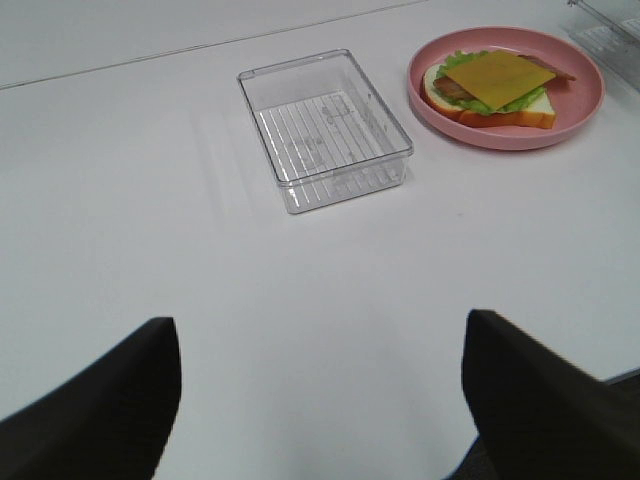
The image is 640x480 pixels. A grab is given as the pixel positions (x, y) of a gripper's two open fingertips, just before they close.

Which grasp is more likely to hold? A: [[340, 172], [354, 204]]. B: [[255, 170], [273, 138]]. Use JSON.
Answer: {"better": "A", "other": "slips"}

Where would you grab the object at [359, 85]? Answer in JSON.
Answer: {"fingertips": [[359, 130], [401, 119]]}

